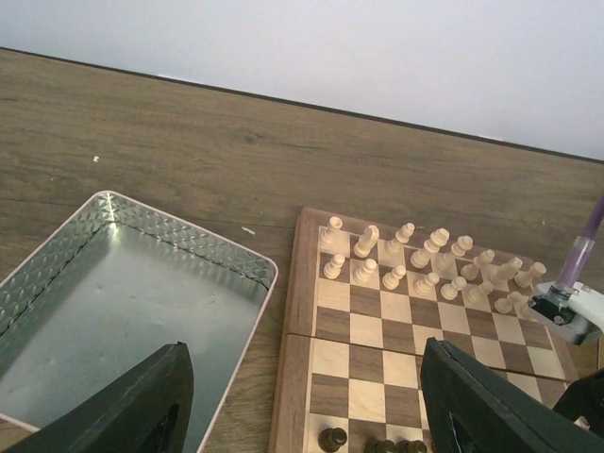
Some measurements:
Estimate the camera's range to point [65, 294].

30.7 cm

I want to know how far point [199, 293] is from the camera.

33.2 cm

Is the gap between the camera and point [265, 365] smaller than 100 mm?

no

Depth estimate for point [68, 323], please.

29.6 cm

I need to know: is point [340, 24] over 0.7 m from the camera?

no

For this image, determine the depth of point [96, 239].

33.5 cm

